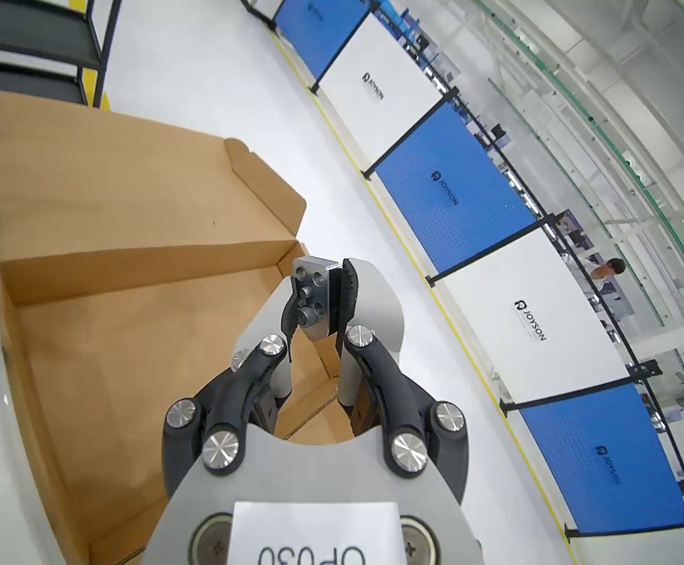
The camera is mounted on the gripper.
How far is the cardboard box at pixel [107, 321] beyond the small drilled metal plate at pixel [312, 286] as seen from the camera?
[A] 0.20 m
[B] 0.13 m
B

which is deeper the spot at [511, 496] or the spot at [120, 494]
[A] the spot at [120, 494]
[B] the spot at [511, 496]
B

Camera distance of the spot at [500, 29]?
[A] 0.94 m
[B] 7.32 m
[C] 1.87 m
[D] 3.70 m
D

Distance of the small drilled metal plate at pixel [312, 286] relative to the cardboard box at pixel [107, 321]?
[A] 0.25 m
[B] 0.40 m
A

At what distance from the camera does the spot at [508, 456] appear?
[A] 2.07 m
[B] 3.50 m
A

